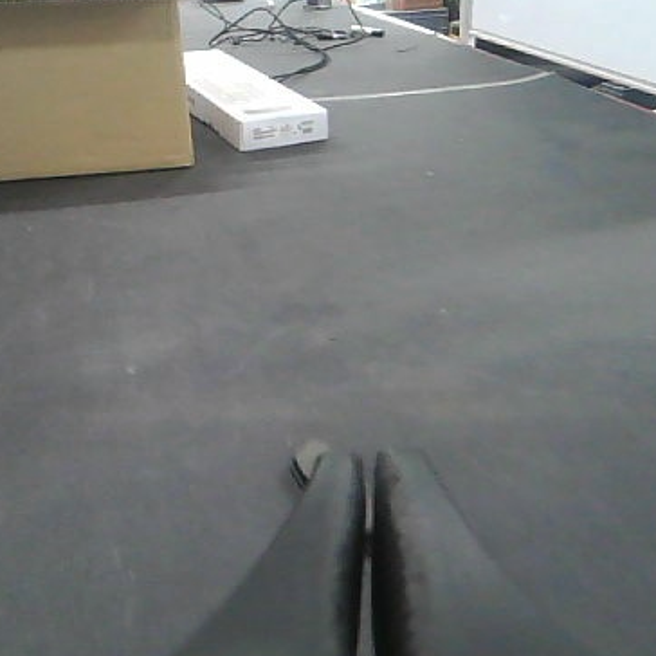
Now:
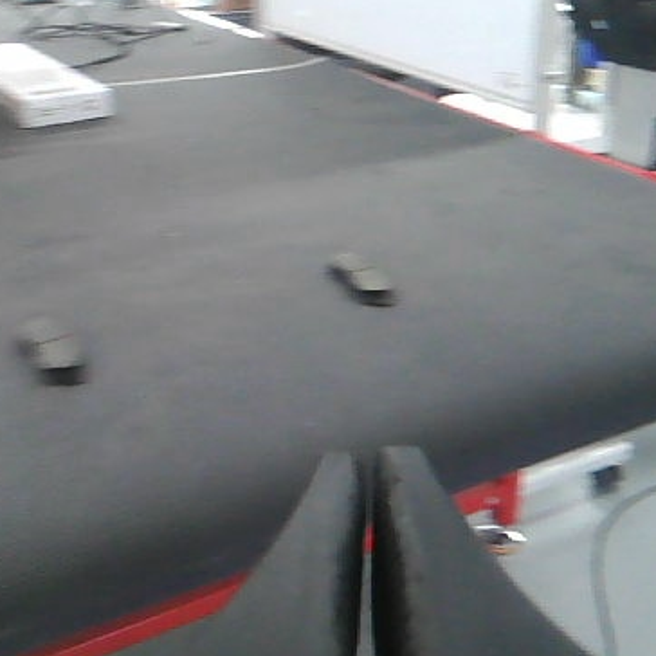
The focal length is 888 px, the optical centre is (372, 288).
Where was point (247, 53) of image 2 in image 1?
[460, 64]
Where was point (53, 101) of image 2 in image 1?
[269, 122]
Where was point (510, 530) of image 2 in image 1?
out of view
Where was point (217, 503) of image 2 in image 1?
out of view
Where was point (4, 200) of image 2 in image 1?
[234, 248]
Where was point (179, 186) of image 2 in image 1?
[432, 239]
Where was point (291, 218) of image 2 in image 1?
[588, 296]
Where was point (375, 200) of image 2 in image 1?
out of view
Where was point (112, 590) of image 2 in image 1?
out of view
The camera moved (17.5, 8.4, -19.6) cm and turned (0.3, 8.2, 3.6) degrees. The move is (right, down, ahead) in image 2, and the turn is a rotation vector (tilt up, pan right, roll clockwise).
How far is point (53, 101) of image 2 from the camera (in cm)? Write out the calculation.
Match in image 1: (269, 122)
Lens distortion: small
With the camera's turn undone = (269, 122) rotated by (-0.3, -8.2, -3.6) degrees = (127, 133)
Disparity in x = 127 − 53 = 74 px
Pixels from centre = 127 − 372 = -245 px
Depth = (focal length × move right − pixels from centre × move ahead) ÷ disparity = (888 × 17.5 − (-245) × (-19.6)) ÷ 74 = (15540 − 4802) ÷ 74 = 10738 ÷ 74 = 145.1 cm
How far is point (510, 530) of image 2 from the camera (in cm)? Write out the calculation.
Match in image 1: out of view, so can't triangulate
Depth by eye ≈ 167.6 cm
